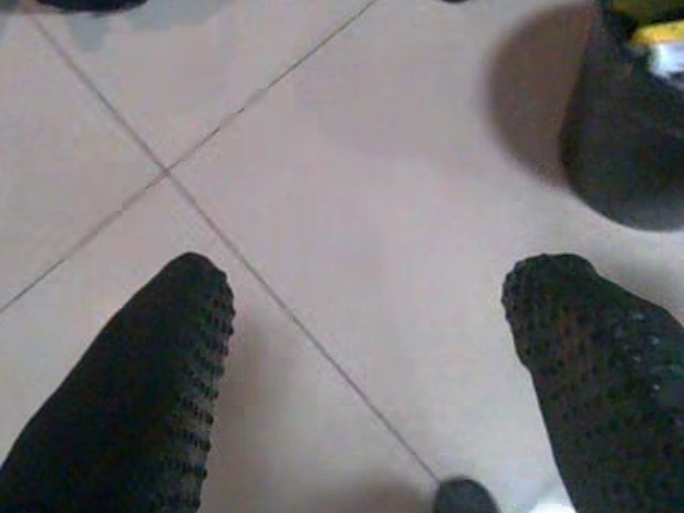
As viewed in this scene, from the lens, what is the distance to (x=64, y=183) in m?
0.779

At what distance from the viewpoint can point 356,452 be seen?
2.102ft

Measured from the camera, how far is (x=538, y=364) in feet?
0.307

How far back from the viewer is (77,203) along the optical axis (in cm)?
76.8

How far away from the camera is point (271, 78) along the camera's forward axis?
791mm

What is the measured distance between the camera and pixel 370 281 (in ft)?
2.270

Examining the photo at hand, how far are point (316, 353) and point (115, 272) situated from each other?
26.2cm

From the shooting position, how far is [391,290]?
68.6 centimetres

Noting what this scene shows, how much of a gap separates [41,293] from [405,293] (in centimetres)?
43.3

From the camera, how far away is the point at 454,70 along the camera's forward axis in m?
0.760

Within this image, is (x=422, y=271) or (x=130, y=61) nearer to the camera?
(x=422, y=271)

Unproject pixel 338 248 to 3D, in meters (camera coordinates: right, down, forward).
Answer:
(-0.005, -0.010, 0.709)

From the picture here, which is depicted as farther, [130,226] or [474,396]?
[130,226]

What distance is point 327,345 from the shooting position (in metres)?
0.677

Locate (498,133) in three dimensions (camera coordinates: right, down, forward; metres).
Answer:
(0.182, -0.144, 0.727)

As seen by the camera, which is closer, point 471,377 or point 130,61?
point 471,377

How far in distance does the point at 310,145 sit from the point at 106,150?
26.8 cm

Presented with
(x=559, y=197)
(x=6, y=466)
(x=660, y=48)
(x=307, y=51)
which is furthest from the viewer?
(x=307, y=51)

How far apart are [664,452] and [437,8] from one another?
0.806 m

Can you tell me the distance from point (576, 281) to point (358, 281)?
23.90 inches

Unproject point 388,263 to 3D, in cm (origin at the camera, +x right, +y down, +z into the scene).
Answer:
(5.1, 0.7, 69.5)

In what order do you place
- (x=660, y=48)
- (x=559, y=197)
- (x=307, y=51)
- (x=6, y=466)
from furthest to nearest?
(x=307, y=51) → (x=559, y=197) → (x=660, y=48) → (x=6, y=466)

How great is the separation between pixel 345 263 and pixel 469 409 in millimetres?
204
